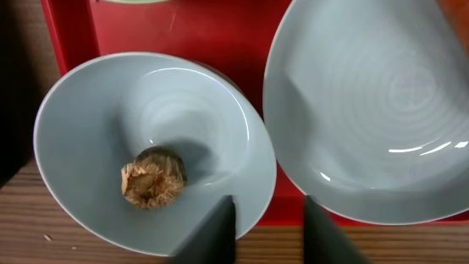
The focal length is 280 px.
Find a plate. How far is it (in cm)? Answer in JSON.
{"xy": [398, 104], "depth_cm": 17.3}
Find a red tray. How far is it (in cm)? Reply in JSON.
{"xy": [245, 28], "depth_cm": 15.7}
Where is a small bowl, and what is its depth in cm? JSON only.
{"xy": [85, 145], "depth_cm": 14.6}
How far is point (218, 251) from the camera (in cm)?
6.6
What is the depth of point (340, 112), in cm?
17.4
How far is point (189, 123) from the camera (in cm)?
16.8
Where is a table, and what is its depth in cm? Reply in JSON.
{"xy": [51, 243], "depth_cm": 21.8}
